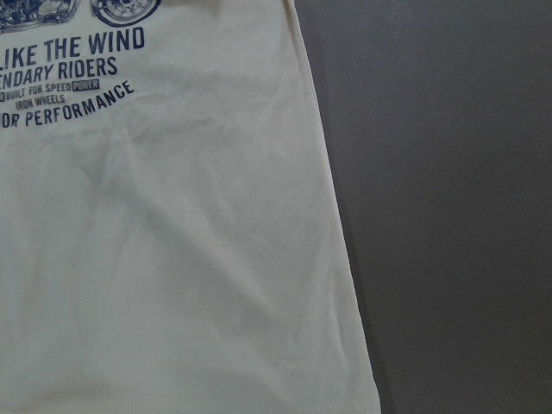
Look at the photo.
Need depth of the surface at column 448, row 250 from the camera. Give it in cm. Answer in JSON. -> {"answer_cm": 25.2}
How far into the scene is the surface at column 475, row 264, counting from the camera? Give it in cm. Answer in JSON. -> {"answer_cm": 25.0}
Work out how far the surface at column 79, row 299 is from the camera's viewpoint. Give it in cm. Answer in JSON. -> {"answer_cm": 25.4}
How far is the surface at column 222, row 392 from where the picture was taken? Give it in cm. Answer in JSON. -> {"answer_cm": 24.4}
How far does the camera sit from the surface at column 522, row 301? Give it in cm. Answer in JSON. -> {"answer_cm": 24.5}
